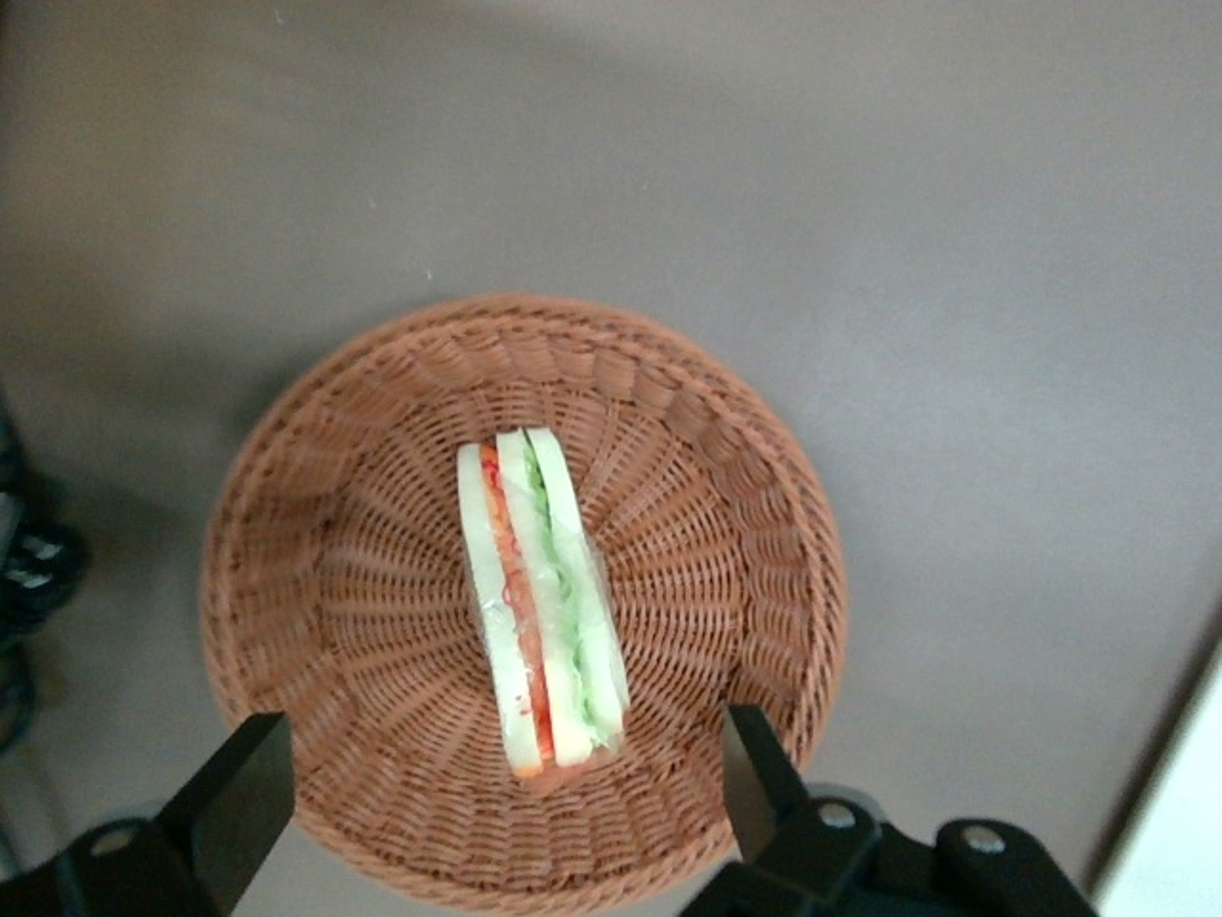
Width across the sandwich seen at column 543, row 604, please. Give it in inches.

Edge to edge, the sandwich seen at column 543, row 604 spans 2.0 in.

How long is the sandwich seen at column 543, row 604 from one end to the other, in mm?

The longest measurement of the sandwich seen at column 543, row 604 is around 147 mm.

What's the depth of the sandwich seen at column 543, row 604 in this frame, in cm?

Along the camera's viewing axis, the sandwich seen at column 543, row 604 is 29.5 cm out.

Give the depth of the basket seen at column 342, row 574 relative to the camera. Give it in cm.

The depth of the basket seen at column 342, row 574 is 37.4 cm.

